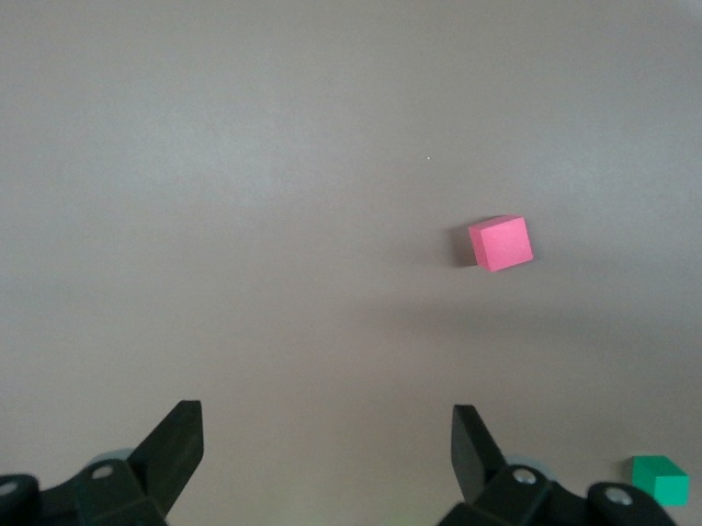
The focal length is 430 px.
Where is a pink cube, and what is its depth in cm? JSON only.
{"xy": [500, 238], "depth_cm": 55.8}
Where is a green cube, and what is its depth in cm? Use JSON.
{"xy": [656, 476], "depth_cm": 63.4}
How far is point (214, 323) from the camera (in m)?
0.64
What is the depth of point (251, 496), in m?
0.69
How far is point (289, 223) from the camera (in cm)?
61.6
